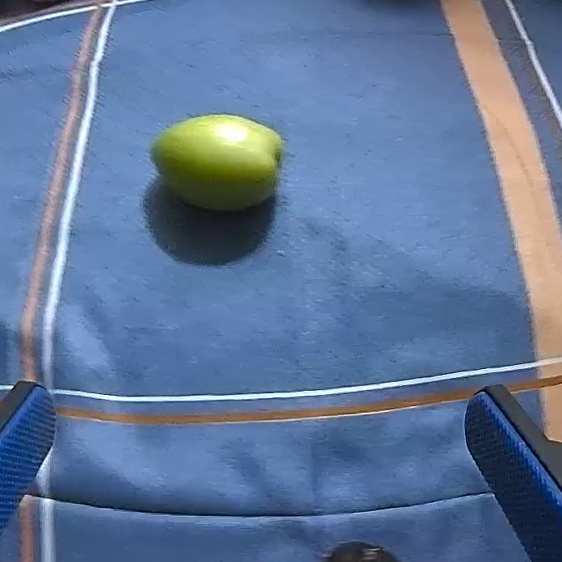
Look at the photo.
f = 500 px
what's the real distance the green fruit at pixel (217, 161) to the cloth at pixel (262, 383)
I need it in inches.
3.2 inches
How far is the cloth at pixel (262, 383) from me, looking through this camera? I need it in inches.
Somewhere near 6.7 inches.
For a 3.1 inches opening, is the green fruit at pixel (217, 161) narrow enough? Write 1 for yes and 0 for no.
1
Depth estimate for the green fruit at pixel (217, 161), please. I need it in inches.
It's 7.0 inches away.
